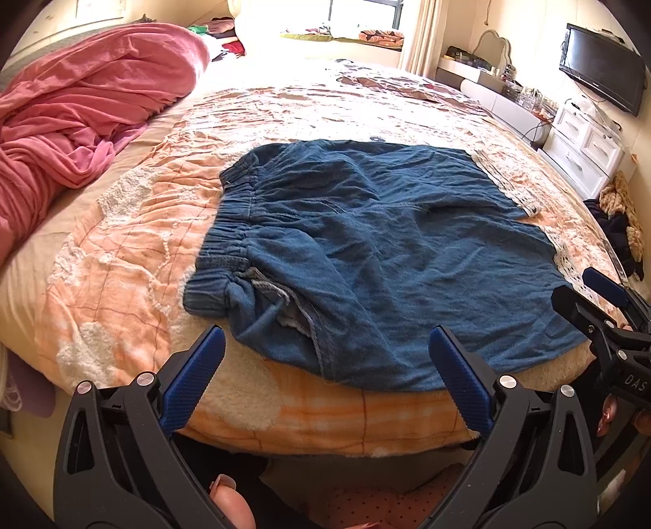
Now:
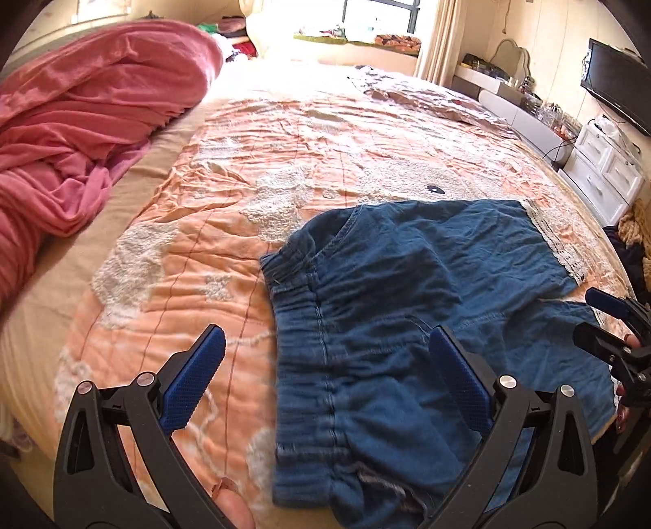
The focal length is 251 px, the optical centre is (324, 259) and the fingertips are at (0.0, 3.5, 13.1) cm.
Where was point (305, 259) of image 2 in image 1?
[249, 168]
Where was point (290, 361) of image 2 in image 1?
[223, 215]
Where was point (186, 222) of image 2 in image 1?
[173, 162]
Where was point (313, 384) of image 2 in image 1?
[235, 227]
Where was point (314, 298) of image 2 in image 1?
[251, 188]
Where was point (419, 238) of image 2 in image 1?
[343, 157]
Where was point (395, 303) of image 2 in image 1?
[315, 194]
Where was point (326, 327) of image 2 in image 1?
[255, 200]
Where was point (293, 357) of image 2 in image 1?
[226, 212]
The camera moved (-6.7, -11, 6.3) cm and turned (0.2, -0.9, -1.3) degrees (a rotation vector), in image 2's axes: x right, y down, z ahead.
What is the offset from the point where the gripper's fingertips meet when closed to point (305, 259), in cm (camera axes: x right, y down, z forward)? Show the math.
In image 1: (249, 168)
Lens distortion: too large to triangulate
Estimated depth ≈ 21.7 cm
Right of the camera = (x - centre x) × depth / focal length = (305 - 324) × 21.7 / 251 = -1.6 cm
Down from the camera = (y - centre y) × depth / focal length = (259 - 259) × 21.7 / 251 = 0.0 cm
Offset = (right, down, depth) - fingertips = (-1.6, 0.0, 21.7) - (0.0, 3.5, 13.1) = (-1.6, -3.5, 8.6) cm
Between the fingers? no
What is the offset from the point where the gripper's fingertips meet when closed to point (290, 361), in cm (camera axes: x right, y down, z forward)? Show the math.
In image 1: (223, 215)
Lens distortion: too large to triangulate
Estimated depth ≈ 15.6 cm
Right of the camera ≈ -2.3 cm
Down from the camera ≈ 6.8 cm
Offset = (right, down, depth) - fingertips = (-2.3, 6.8, 15.6) - (0.0, 3.5, 13.1) = (-2.3, 3.3, 2.5) cm
Between the fingers? no
